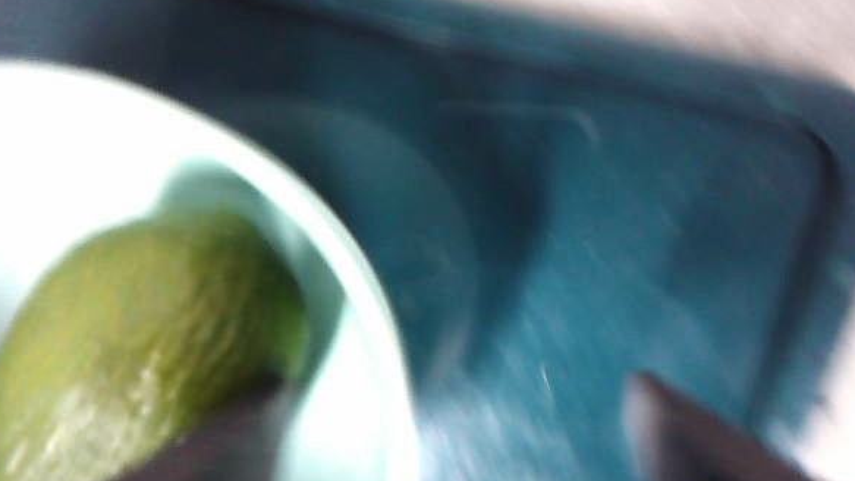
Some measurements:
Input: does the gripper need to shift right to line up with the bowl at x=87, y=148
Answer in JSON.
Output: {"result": false}
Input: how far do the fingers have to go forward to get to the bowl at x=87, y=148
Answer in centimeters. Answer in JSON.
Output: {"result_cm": 3}
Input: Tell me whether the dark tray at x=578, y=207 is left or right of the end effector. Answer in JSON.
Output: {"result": "right"}
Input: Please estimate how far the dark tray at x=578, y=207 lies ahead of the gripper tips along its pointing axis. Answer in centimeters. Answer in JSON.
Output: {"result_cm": 4}
